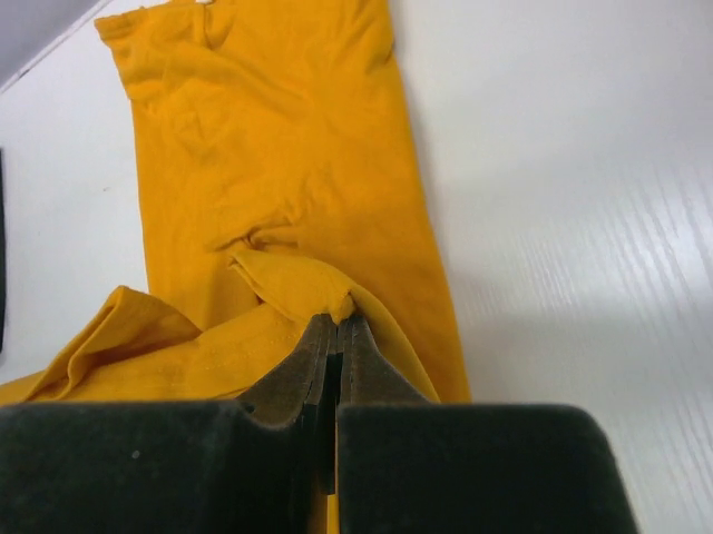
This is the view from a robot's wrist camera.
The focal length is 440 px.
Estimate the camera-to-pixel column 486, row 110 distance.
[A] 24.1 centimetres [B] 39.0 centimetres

A

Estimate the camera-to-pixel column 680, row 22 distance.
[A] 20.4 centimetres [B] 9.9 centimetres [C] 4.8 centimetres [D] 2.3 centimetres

A

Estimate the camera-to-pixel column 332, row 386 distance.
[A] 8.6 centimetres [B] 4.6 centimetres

A

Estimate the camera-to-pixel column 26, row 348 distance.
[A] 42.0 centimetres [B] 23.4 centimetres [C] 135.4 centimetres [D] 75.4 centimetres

A

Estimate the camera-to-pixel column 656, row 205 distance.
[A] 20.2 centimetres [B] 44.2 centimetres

A

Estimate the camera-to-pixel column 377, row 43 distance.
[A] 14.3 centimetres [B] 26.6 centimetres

B

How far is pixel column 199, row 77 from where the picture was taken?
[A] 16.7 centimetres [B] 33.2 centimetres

B

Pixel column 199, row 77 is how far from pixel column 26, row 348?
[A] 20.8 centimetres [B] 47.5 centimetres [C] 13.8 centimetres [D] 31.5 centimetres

D

